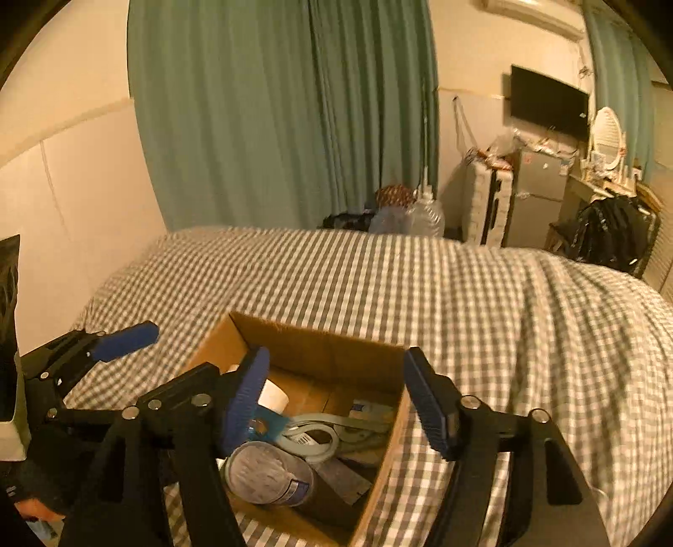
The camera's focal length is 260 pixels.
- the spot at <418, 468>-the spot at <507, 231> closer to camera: spot at <418, 468>
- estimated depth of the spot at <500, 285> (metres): 0.376
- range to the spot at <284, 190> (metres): 1.473
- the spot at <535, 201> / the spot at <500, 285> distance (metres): 1.508
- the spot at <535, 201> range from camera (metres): 1.298
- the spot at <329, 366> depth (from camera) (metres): 0.293
